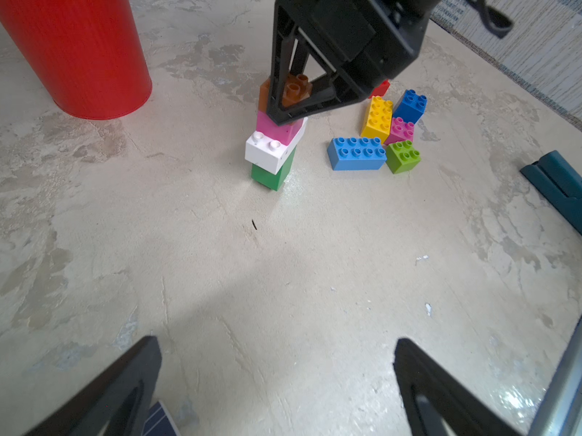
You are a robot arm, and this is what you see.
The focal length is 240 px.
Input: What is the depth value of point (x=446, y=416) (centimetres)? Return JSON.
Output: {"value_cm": 7.1}
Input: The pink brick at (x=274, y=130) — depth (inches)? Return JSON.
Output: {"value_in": 8.4}
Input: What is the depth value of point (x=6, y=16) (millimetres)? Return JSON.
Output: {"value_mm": 183}
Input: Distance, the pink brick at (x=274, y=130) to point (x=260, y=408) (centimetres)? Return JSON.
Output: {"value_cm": 20.6}
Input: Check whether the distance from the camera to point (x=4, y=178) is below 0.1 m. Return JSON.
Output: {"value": false}
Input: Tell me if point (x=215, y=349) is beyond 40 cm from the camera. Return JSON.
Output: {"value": false}
